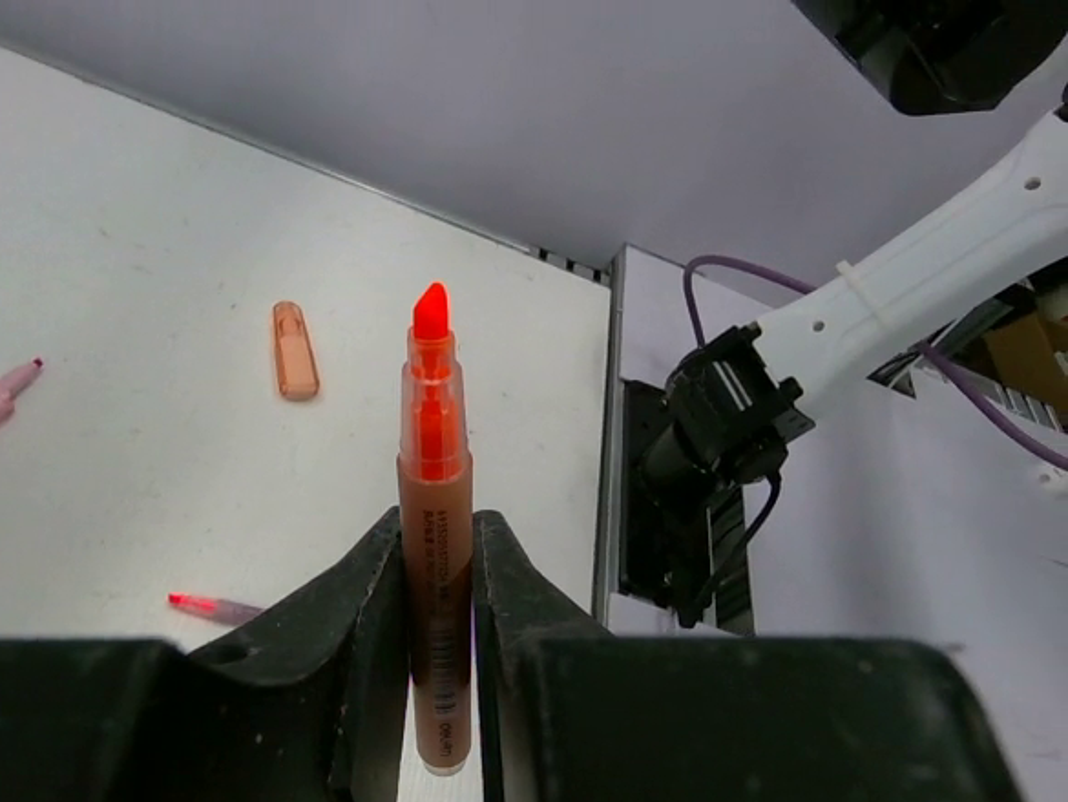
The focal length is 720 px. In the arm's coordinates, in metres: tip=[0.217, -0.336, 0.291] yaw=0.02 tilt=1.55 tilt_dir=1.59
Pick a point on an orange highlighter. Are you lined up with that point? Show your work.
Orange highlighter: pixel (431, 466)
Spot straight below the gripper: (279, 800)
Error right in the image ~ -0.015 m, ignoring height (the point only appears right of the landing spot because of the viewpoint)
Error up in the image ~ -0.019 m, ignoring height (the point only appears above the landing spot because of the viewpoint)
Image right, in the arm's axes = (cos(yaw), sin(yaw)) = (cos(0.02), sin(0.02)) = (1.000, 0.020)
Image up, in the arm's axes = (-sin(yaw), cos(yaw)) = (-0.020, 1.000)
Move = error right * image right + error up * image up = -0.015 * (1.000, 0.020) + (-0.019) * (-0.020, 1.000) = (-0.015, -0.019) m
New position = tip + move = (0.217, -0.336) + (-0.015, -0.019) = (0.202, -0.355) m
Distance to move = sqrt((-0.015)**2 + (-0.019)**2) = 0.024 m
Lined up (within 0.02 m)? 0.024 >= 0.02, so no
